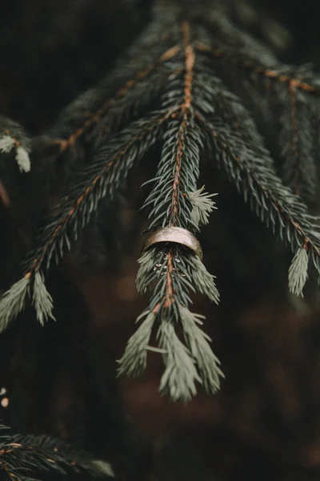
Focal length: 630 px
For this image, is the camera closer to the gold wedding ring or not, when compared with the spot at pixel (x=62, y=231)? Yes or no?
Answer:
Yes.
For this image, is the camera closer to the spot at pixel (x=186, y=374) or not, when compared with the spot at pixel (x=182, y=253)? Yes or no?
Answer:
Yes.
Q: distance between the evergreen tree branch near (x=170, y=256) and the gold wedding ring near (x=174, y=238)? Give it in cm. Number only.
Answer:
0.9
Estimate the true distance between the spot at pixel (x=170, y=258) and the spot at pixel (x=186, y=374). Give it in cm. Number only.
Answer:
4.7
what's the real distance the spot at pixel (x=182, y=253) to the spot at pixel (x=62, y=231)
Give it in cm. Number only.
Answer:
6.5
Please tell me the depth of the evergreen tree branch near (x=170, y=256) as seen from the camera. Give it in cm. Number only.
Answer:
23.3
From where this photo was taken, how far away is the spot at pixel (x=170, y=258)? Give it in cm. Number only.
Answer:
23.3
